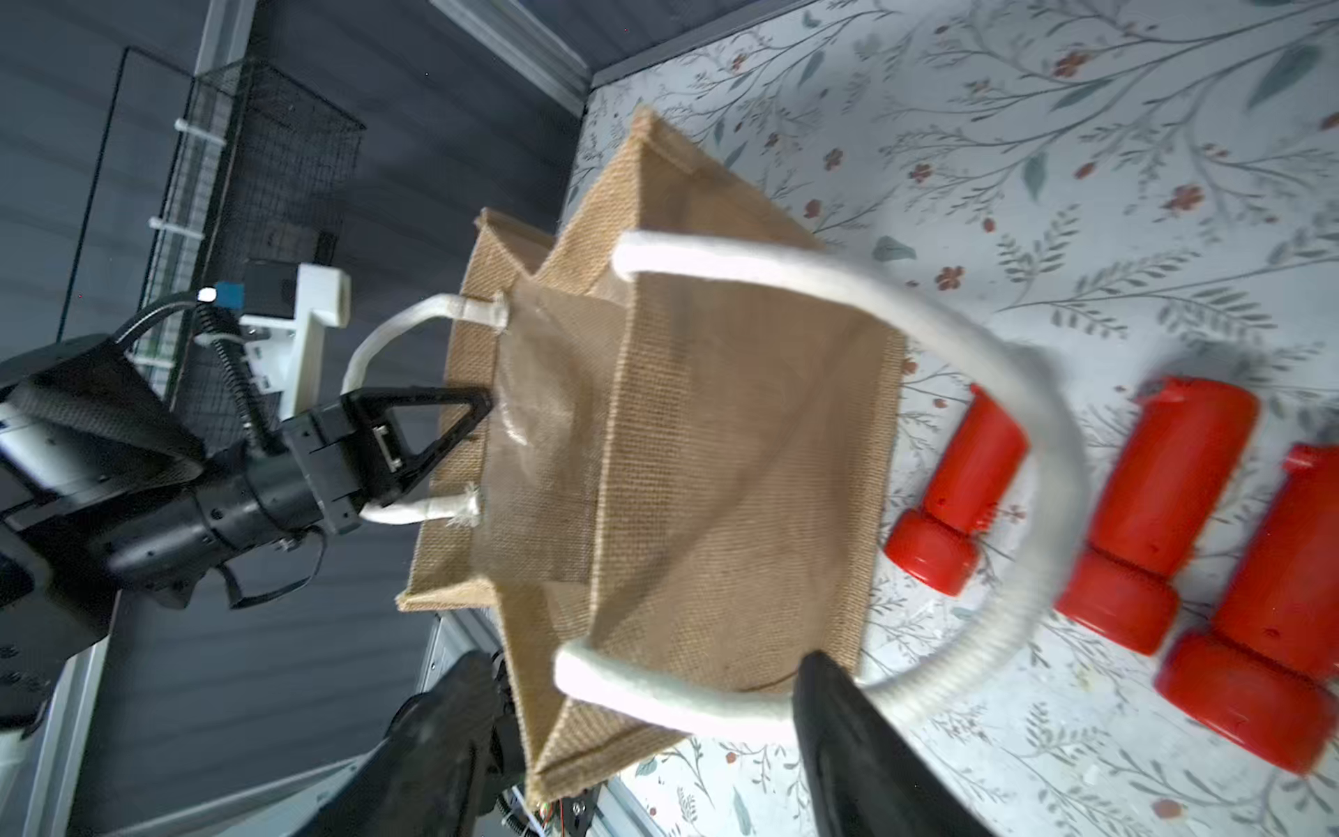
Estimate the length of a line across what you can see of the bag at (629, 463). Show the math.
Real size ≈ 27.2 cm
Edges: (476, 432), (880, 514)
Size in the image = √((880 - 476)² + (514 - 432)²) = 412 px
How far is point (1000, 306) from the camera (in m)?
0.297
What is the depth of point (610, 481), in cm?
15.7
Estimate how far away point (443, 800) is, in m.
0.076
